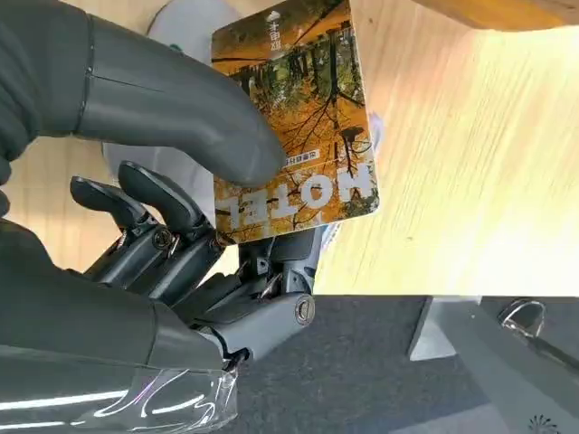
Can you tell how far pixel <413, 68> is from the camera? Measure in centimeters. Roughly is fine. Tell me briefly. Estimated at 24 centimeters.
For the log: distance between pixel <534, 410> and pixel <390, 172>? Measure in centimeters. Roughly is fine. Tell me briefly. approx 127 centimeters
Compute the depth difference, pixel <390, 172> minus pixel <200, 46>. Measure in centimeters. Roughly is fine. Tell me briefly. 7 centimeters farther.
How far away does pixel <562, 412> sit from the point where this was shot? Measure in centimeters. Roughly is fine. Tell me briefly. 110 centimeters.
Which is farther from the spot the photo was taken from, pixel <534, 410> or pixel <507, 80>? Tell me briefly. Pixel <534, 410> is farther.
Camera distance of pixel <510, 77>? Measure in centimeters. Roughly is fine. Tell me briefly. Looks like 28 centimeters.
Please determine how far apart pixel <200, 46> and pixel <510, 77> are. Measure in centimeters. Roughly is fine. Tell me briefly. Roughly 22 centimeters in a straight line.
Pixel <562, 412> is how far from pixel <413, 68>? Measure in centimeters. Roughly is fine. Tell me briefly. Straight line: 127 centimeters.
